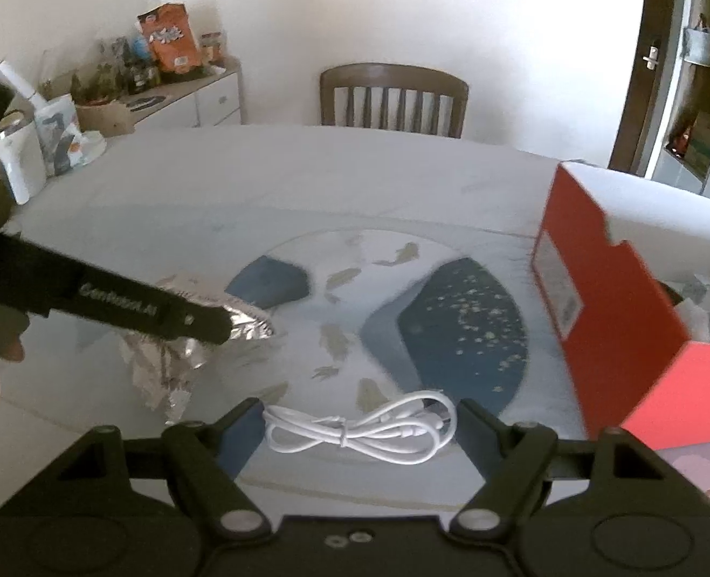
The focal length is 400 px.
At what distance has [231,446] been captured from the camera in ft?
0.327

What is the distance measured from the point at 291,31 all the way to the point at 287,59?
9.6 cm

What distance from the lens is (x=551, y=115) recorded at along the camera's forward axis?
111.6cm

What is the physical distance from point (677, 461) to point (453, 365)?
186mm

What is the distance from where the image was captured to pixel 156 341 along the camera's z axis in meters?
0.189

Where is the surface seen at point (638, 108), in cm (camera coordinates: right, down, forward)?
(211.9, -140.2, 225.4)

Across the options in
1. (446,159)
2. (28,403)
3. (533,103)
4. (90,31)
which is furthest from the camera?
(533,103)

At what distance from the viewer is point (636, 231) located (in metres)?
0.320

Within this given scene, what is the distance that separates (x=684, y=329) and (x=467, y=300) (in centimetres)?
18.9

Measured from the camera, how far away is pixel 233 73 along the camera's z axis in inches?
43.94

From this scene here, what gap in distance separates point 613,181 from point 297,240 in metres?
0.301

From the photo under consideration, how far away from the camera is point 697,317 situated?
0.599 ft

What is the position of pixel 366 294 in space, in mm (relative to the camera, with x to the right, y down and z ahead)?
(9, 5, 322)

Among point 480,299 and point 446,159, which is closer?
point 480,299

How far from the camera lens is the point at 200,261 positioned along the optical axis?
0.356 m

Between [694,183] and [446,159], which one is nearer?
[446,159]

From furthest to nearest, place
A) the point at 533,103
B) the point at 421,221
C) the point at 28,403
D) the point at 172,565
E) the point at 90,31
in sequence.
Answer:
the point at 533,103 → the point at 90,31 → the point at 421,221 → the point at 28,403 → the point at 172,565

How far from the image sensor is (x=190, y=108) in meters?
0.926

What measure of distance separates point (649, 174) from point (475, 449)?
10.866 ft

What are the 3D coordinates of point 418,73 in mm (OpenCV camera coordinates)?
(187, -648, 1075)

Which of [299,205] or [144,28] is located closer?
[299,205]

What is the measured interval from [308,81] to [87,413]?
1219 millimetres

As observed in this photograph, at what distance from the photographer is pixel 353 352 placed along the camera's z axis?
0.275 metres
